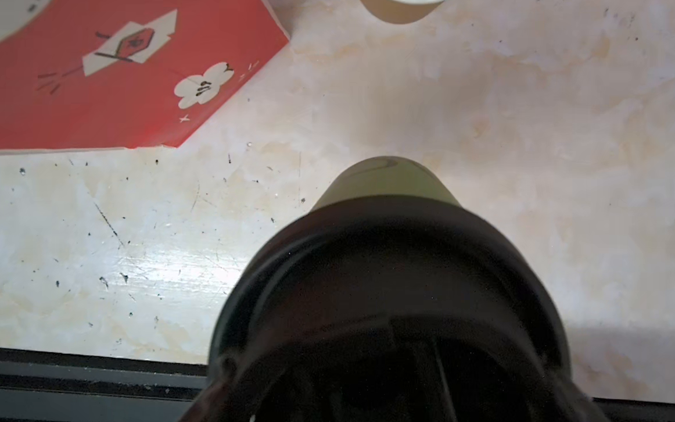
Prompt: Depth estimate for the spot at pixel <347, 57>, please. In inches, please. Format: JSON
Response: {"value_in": 10.9}

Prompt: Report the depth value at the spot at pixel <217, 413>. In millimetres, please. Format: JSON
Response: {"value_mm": 84}

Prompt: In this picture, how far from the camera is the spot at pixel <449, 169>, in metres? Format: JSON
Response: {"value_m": 0.289}

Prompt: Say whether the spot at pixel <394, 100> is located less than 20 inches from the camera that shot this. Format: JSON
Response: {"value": true}

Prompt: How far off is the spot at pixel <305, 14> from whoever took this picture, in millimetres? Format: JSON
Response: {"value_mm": 274}

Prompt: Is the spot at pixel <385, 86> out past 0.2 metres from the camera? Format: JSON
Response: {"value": true}

